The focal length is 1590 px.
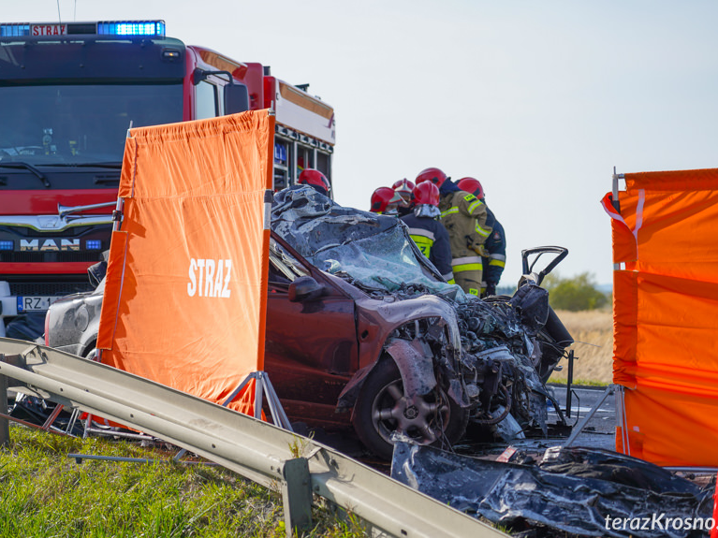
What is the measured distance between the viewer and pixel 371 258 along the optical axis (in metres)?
13.6

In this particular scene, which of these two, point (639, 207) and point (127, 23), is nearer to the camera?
point (639, 207)

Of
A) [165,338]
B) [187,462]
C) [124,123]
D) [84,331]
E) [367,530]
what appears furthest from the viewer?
[124,123]

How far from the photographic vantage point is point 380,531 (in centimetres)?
604

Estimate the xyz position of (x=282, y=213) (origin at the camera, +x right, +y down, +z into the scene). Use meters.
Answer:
(-0.66, -0.47, 13.68)

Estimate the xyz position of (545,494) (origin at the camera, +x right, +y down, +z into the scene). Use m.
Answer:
(0.84, 1.02, 7.23)

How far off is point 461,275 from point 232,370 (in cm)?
1177

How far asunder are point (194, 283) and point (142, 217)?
4.24ft

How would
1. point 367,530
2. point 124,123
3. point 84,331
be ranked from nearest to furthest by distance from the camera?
point 367,530
point 84,331
point 124,123

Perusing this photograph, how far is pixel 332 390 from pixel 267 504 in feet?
11.6

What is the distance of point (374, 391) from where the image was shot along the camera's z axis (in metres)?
10.9

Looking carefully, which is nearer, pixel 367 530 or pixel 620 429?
pixel 367 530

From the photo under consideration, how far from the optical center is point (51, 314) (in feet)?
44.9

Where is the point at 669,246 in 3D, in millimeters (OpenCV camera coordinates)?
(1872, -135, 9616)

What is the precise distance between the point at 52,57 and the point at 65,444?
7675mm

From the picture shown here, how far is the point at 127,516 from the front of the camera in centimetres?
761

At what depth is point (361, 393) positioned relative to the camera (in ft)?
35.9

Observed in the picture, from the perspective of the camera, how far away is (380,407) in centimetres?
1092

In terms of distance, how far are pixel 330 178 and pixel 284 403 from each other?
13606 millimetres

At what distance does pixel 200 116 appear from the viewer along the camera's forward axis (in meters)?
17.0

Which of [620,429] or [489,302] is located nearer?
[620,429]

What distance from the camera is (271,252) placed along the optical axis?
12.1 meters

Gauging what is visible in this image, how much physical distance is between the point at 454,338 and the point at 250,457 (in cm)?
420
